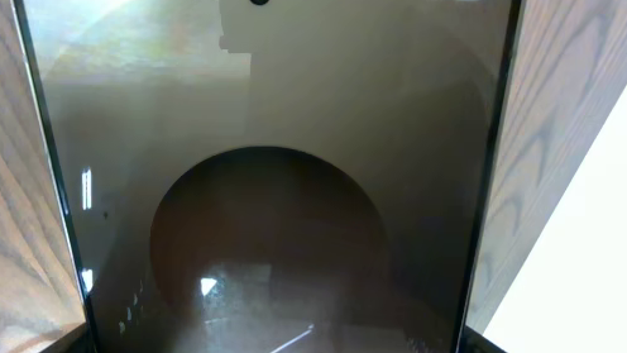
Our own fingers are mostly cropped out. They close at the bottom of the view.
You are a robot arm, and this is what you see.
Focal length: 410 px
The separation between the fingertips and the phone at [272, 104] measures 55 millimetres.
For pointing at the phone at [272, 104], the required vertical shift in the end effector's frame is up.
